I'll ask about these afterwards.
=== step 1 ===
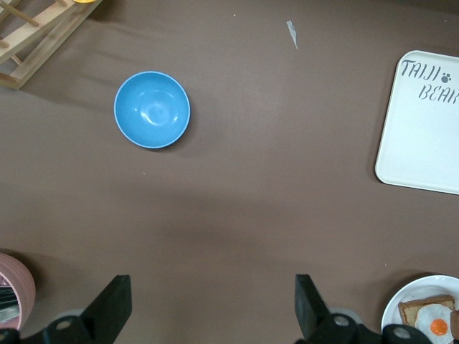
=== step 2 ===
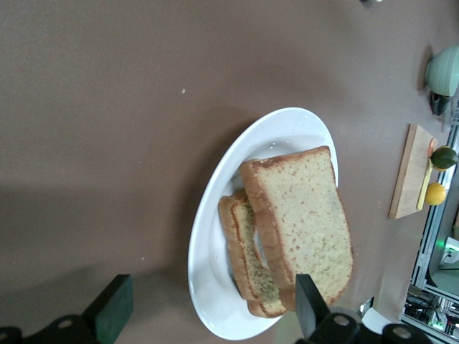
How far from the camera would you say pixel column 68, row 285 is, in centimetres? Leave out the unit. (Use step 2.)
16.3
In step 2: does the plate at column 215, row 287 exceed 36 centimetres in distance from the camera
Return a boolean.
false
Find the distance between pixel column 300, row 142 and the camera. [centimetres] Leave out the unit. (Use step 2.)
27.1
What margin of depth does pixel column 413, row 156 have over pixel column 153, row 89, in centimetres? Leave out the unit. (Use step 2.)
54.1
